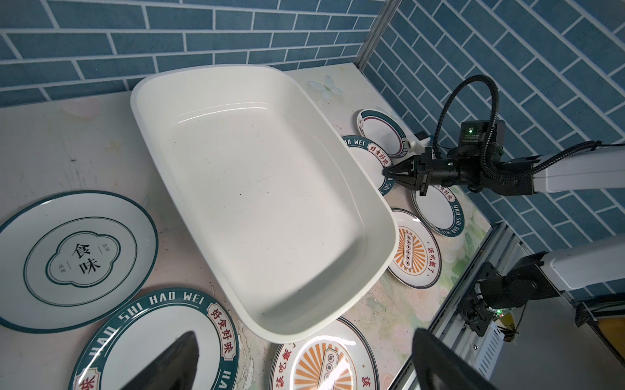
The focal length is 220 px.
1. left or right to line up w/ the plate at (79, 244)?
left
2. What's the forward offset of the plate at (79, 244) from the fingertips along the tool axis in meters? Digits only.
0.200
